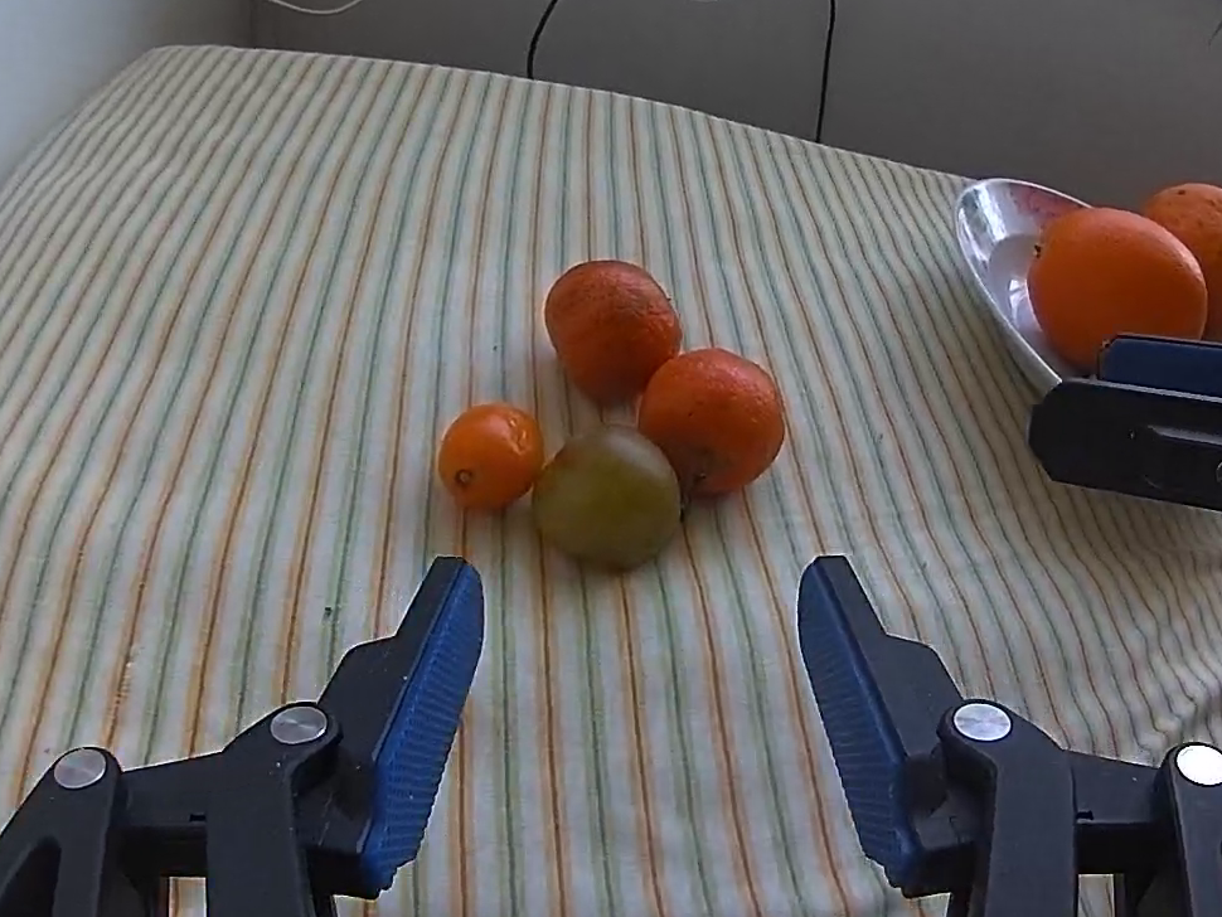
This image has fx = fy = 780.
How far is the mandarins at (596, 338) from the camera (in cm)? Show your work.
Real size ≈ 3.4 cm
Endpoints: (564, 374), (652, 277)
Size in the image = √((652 - 564)² + (374 - 277)²) = 131 px
Distance = focal length · real size / size in the image = 780 · 3.4 / 131 = 20.2 cm
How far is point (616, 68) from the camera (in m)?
0.506
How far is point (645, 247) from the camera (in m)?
0.263
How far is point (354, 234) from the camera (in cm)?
23.4
